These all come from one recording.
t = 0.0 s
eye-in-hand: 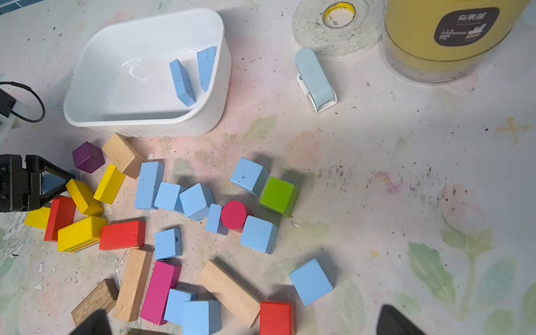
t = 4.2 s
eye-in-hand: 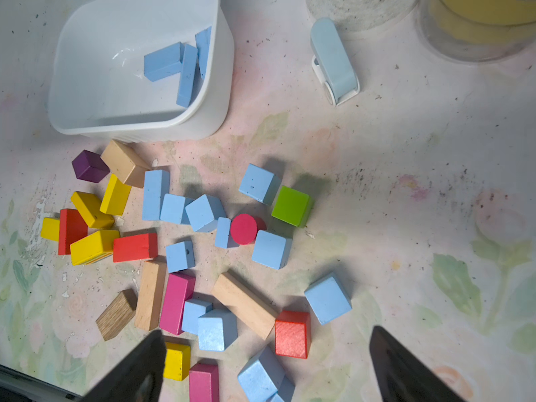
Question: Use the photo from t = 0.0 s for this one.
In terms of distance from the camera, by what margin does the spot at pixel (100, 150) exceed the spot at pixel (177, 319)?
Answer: approx. 0.113 metres

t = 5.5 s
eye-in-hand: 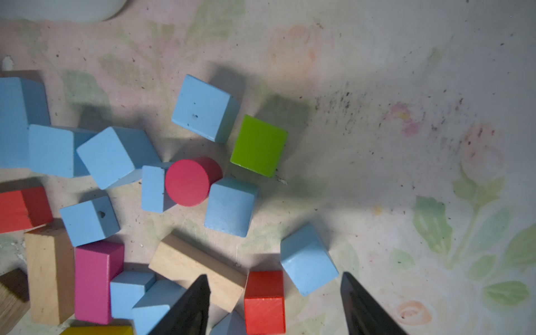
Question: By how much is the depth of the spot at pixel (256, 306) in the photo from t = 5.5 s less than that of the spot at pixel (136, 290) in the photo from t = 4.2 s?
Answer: 0.160 metres

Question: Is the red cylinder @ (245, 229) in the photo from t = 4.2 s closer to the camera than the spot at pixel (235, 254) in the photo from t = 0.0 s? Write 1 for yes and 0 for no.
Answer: 1

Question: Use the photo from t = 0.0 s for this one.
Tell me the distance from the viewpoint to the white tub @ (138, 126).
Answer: approx. 0.346 metres

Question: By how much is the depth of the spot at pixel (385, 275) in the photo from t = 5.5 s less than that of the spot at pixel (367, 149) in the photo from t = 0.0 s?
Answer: 0.159 metres

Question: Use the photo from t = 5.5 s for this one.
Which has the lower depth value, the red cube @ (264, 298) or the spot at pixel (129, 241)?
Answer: the red cube @ (264, 298)

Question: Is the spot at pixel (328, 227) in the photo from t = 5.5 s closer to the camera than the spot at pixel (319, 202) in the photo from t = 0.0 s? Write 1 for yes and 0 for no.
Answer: 1

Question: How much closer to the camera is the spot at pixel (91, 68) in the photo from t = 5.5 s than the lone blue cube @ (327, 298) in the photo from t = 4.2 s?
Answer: 0.052 metres

